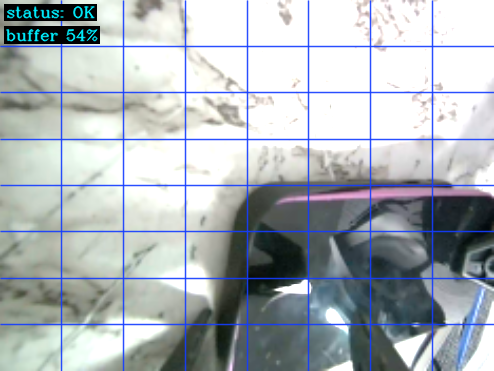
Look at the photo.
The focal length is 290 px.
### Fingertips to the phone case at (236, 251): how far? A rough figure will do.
~27 millimeters.

